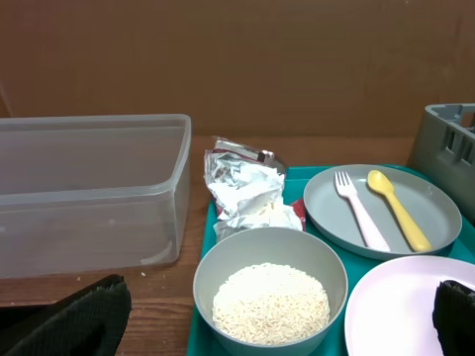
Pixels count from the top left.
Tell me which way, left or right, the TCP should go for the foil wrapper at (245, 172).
left
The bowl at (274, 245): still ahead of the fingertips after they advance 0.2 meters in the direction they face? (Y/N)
N
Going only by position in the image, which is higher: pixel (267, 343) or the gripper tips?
the gripper tips
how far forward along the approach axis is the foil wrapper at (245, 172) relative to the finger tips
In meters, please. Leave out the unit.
0.280
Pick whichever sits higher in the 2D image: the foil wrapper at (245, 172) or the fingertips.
the foil wrapper at (245, 172)
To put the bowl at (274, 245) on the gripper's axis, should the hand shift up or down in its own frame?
down
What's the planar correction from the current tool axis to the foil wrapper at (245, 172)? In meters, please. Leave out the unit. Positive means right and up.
-0.045, -0.091
